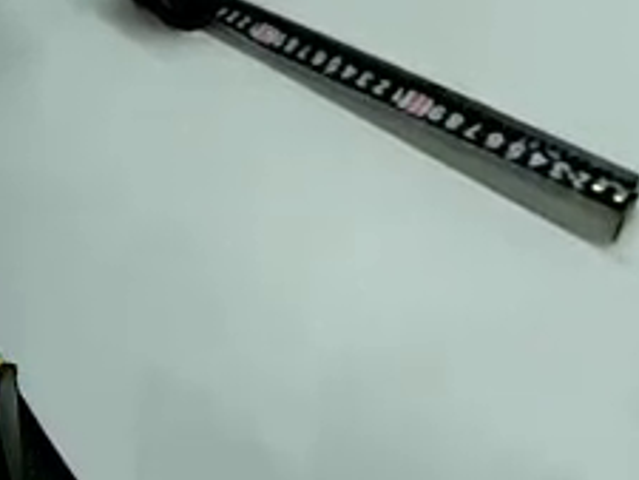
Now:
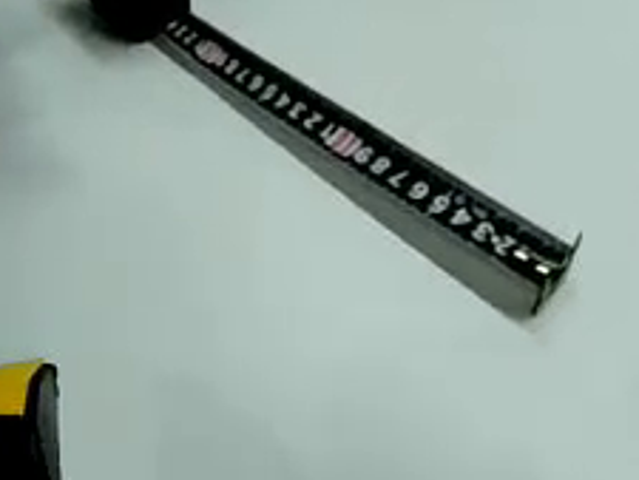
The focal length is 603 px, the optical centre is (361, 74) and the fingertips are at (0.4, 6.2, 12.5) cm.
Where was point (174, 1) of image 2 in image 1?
out of view
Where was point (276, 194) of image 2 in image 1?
[350, 155]
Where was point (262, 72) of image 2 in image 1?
[324, 47]
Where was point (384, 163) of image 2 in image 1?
[458, 118]
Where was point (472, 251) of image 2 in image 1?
[552, 188]
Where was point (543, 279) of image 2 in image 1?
[621, 206]
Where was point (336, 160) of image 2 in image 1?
[411, 120]
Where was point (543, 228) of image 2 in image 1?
[613, 162]
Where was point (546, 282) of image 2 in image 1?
[624, 209]
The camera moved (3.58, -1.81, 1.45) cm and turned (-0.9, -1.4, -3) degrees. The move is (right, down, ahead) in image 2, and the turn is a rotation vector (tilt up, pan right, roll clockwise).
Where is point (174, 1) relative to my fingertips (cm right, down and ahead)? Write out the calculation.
Match in image 1: out of view, so can't triangulate
Estimated depth ≈ 32.0 cm
Right of the camera ≈ -10.3 cm
Down from the camera ≈ -4.0 cm
Offset = (right, down, depth) - fingertips = (-10.3, -4.0, 32.0) - (0.4, 6.2, 12.5) = (-10.7, -10.2, 19.5) cm
If I closed now, would that point be between the fingertips? no
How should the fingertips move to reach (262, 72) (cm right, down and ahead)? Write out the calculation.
Match in image 1: (324, 47)
Lens distortion: small
Corrected for the turn = (324, 47) rotated by (0.9, 1.4, 3) degrees = (340, 36)
Parallax in x = 340 - 262 = 78 px
Pixels from centre = 340 - 361 = -21 px
Depth = (focal length · move right - pixels from centre · move ahead) / parallax = (603 · 3.58 - (-21) · 1.45) / 78 = (2158.74 - (-30.45)) / 78 = 2189.19 / 78 = 28.1 cm
Right of the camera = (x - centre x) · depth / focal length = (262 - 361) · 28.1 / 603 = -4.6 cm
Down from the camera = (y - centre y) · depth / focal length = (72 - 74) · 28.1 / 603 = -0.1 cm
Offset = (right, down, depth) - fingertips = (-4.6, -0.1, 28.1) - (0.4, 6.2, 12.5) = (-5.0, -6.3, 15.6) cm
If I closed now, would that point be between the fingertips? no
